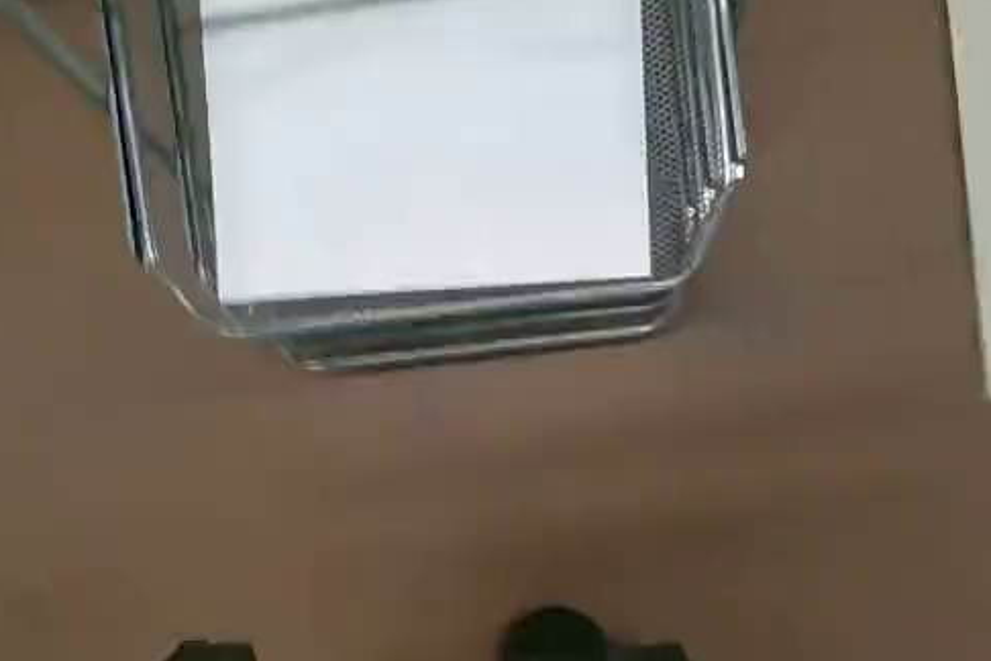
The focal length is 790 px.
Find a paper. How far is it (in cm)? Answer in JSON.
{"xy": [425, 82], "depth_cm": 37.6}
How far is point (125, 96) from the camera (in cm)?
35.5
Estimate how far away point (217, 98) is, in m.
0.386
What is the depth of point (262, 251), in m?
0.390
